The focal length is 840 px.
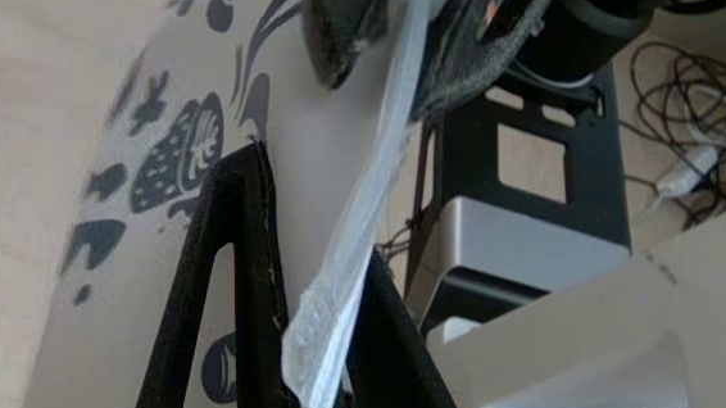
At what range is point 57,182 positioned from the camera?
273 millimetres

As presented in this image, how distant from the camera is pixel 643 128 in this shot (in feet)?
5.583

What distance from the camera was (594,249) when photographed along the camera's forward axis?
1.983 ft

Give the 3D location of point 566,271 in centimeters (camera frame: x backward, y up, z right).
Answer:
(-58.2, -4.4, 12.8)

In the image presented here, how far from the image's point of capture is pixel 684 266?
14.41 inches

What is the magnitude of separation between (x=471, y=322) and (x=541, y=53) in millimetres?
212

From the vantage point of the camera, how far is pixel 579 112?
66.7 centimetres

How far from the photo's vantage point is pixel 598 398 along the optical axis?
0.436 m

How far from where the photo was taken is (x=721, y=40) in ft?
6.077

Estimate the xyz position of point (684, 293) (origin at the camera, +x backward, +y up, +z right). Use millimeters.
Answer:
(-362, -35, 124)

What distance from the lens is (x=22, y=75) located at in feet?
0.926

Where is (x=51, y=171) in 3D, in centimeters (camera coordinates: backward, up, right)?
(-27.3, 1.1, -10.7)

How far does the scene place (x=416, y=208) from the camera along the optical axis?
1.999 feet
